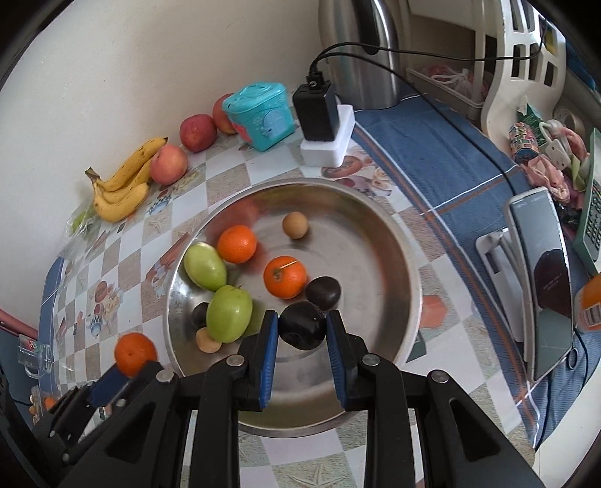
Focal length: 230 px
**Distance from camera: which is greater, point [272, 195] or point [385, 216]?**
Point [272, 195].

**Give the depth of point [400, 154] relative to the camera.**
251mm.

**Estimate the distance that separates point [385, 216] and point [433, 165].**
131mm.

**what is distance between point [225, 282] and point [400, 154]**
257mm.

**What depth would a depth sensor at the camera report for point [413, 112]?**
287mm.

**Find the depth of point [225, 282].**
223mm.

**How far off is point [355, 111] from whoever took this picture?**
316mm.

